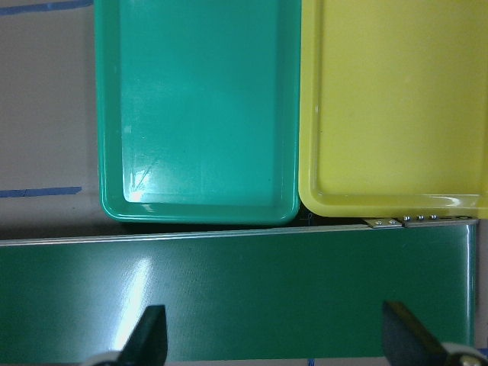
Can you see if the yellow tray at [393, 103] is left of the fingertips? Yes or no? no
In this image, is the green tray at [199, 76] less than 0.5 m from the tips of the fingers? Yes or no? yes
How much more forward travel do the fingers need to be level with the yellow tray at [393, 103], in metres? Still 0.294 m.
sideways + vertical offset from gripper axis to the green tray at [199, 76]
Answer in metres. To center the green tray at [199, 76] on the tool axis, the gripper moves 0.071 m to the left and 0.159 m up.
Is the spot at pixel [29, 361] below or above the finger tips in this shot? The spot at pixel [29, 361] appears below the finger tips in the shot.
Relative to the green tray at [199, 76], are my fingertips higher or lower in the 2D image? The fingertips are lower in the 2D image.
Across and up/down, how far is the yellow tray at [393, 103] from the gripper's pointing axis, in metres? You'd move 0.170 m to the right and 0.125 m up.
